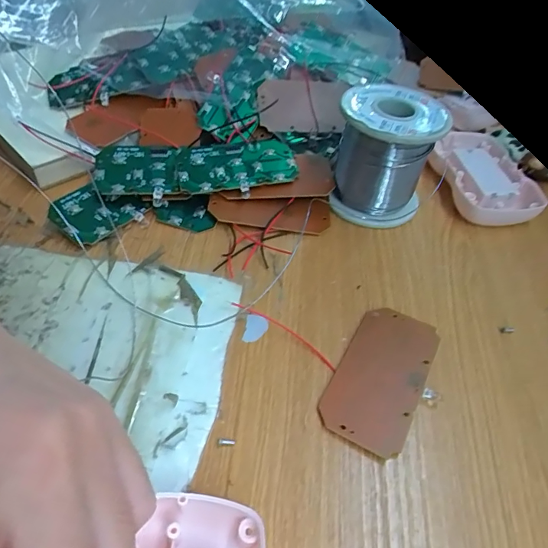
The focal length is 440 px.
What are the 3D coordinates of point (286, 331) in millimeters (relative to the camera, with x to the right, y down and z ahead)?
(6, 28, 215)

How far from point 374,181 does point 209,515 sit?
195 mm

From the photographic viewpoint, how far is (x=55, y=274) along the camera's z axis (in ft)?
0.751

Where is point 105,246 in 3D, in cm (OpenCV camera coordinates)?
(-9.4, -1.6, 24.6)

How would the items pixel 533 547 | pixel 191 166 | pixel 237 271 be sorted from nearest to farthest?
pixel 533 547, pixel 237 271, pixel 191 166

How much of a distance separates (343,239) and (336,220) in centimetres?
1.5

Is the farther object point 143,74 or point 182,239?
point 143,74

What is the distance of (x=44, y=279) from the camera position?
0.742 feet

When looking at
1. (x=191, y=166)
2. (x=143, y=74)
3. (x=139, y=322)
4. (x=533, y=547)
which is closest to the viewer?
(x=533, y=547)

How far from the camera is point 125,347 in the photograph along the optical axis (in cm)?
20.3

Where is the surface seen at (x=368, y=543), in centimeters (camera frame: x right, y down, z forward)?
(3.4, 9.8, 16.0)

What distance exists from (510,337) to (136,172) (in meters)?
0.229

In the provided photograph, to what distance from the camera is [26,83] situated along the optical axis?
0.293 metres

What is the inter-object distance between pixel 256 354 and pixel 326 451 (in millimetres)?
54

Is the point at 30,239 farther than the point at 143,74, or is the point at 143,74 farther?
the point at 143,74

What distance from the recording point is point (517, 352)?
8.74 inches

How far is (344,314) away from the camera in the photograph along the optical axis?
0.754ft

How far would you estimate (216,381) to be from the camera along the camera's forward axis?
19.7 centimetres

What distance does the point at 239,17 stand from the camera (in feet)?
1.081

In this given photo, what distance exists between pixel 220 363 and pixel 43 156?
176mm

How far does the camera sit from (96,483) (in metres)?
0.115

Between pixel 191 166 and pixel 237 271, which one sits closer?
pixel 237 271

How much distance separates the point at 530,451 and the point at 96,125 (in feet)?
0.987
